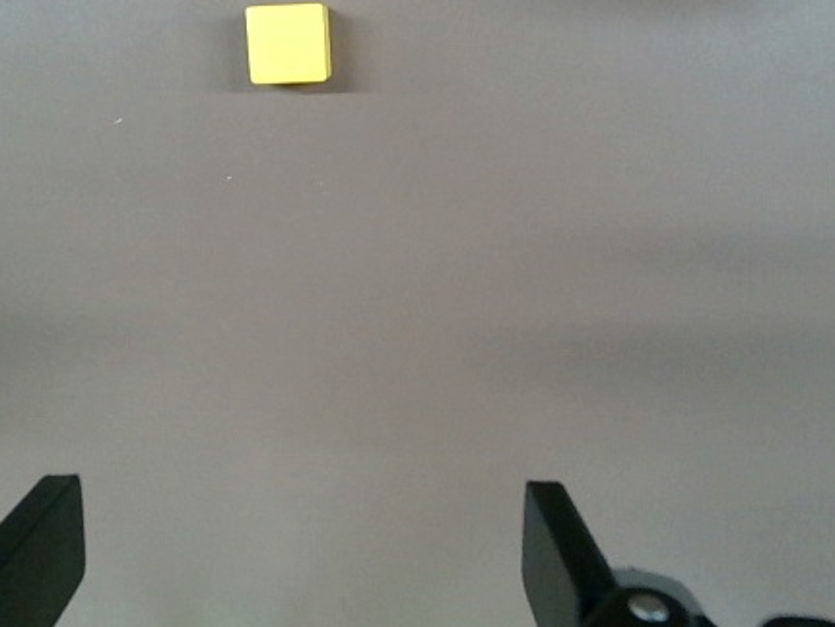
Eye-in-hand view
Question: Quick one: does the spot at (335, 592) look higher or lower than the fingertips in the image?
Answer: lower

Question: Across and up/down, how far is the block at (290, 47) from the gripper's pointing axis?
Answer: 0.031 m left; 0.136 m up

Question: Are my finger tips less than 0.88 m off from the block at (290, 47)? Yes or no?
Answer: yes

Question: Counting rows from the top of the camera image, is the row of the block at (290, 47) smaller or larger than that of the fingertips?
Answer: smaller

